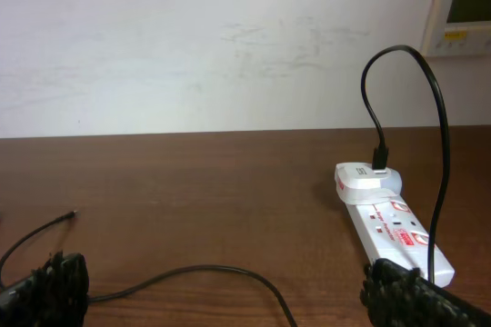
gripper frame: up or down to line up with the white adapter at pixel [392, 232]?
down

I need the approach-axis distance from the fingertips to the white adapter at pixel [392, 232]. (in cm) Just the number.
18.0

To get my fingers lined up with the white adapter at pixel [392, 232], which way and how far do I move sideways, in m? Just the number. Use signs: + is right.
0.169

